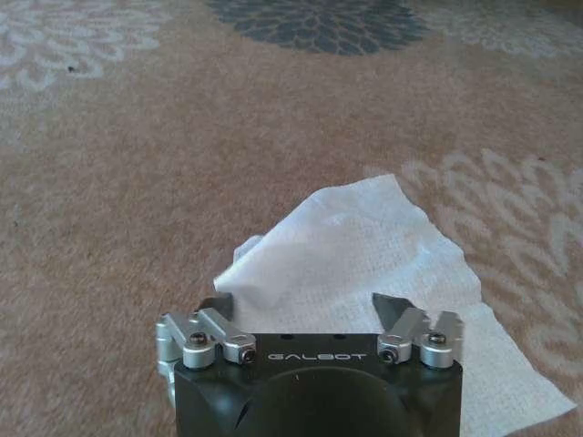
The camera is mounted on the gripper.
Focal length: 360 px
* **distance to the surface at x=458, y=24 minus distance to the crumpled white paper sheet located at x=364, y=250:** 14.0 inches
* **distance to the surface at x=184, y=60 minus distance to the surface at x=442, y=361:** 12.8 inches
* **distance to the surface at x=208, y=15 minus distance to the surface at x=276, y=193:** 9.8 inches
* **the surface at x=310, y=278 / the crumpled white paper sheet located at x=364, y=250 distance:** 1.9 inches
